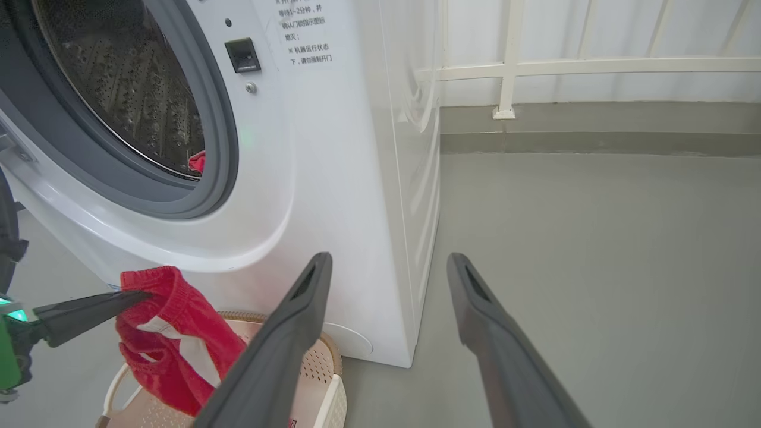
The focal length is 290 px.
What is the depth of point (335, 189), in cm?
24.3
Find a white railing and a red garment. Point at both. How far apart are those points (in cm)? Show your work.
White railing: at (511, 69), depth ≈ 84.8 cm
Red garment: at (175, 333), depth ≈ 26.0 cm
Gap across the image ≈ 78.7 cm
Depth gap = 84.8 - 26.0 = 58.8 cm
Total distance = √(gap across the image² + depth gap²) = √(78.7² + 58.8²) = 98.2 cm
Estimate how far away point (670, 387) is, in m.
0.38
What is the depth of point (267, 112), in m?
0.23
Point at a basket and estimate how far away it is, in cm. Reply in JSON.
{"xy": [313, 393], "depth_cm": 44.2}
